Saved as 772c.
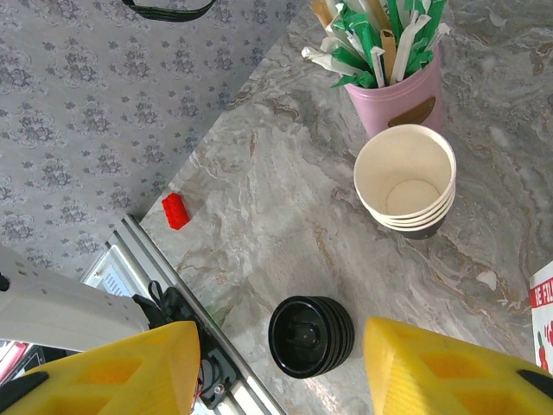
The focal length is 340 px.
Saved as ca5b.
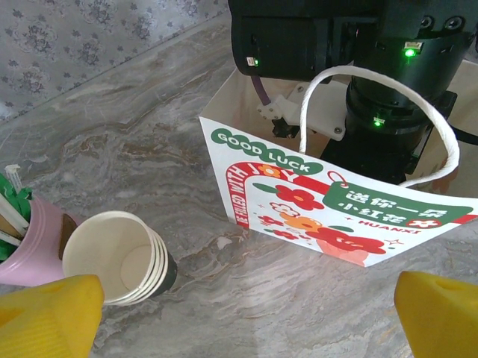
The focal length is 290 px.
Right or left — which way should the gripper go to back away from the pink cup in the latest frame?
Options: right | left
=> right
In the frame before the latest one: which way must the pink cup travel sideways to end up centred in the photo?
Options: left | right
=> left
